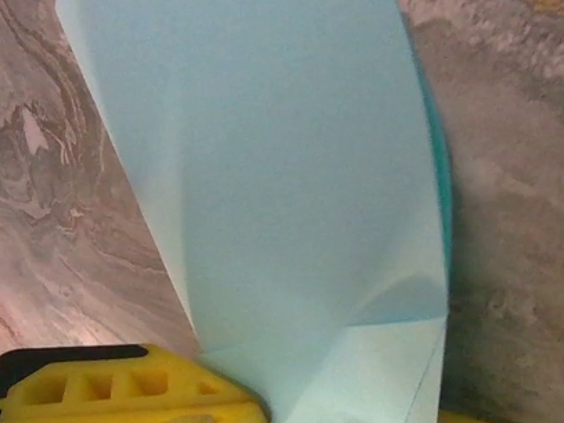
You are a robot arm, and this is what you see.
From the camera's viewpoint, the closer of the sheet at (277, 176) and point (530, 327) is point (530, 327).
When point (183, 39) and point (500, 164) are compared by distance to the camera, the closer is point (500, 164).
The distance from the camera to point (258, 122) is 111mm.
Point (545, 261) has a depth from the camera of 75mm.
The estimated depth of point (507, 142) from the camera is 74mm.
